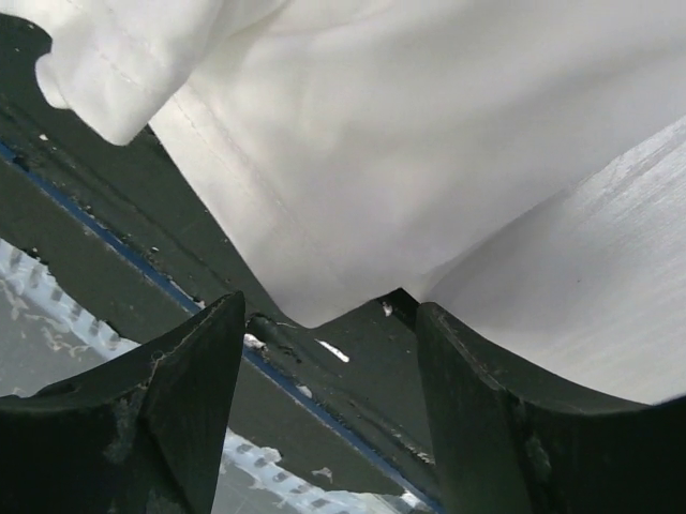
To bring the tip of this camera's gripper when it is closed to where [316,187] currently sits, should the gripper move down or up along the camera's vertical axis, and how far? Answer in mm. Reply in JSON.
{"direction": "up", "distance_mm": 38}

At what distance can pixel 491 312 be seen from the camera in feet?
0.466

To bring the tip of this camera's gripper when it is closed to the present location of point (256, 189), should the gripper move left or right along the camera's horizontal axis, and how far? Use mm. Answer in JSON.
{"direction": "left", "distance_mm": 22}

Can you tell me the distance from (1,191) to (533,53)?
0.640ft

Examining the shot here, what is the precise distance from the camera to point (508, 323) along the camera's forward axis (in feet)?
0.467

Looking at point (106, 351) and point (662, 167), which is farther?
point (106, 351)

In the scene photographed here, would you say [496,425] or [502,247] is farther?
[502,247]

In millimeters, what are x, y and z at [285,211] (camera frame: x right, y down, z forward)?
(-18, -14, 145)

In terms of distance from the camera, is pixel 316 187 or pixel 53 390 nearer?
pixel 53 390

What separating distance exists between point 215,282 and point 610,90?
135mm

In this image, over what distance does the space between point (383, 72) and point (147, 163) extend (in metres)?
0.086

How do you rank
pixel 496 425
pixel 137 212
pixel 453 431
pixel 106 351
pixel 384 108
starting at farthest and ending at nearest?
pixel 106 351 → pixel 137 212 → pixel 384 108 → pixel 453 431 → pixel 496 425

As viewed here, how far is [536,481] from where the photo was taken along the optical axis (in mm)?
61

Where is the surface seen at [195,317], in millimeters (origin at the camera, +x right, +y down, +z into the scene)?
(-39, 16, 122)

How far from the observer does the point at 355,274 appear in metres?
0.146

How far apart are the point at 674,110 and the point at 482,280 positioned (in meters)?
0.062

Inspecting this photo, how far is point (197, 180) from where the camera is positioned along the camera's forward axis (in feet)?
0.469

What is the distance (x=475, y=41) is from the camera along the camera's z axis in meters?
0.108

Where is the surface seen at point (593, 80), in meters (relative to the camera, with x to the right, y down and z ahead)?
(0.057, -0.040, 0.105)

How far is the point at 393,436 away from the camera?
0.597 ft

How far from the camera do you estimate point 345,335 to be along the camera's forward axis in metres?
0.165

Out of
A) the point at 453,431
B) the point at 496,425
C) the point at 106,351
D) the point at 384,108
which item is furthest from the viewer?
the point at 106,351

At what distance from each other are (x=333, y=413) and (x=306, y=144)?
0.357 feet

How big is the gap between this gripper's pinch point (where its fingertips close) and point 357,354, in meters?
0.027

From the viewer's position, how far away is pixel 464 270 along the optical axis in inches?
5.45

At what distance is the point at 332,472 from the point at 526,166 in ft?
0.502

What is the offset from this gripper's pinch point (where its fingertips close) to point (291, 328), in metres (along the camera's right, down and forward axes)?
(-0.015, 0.009, 0.022)
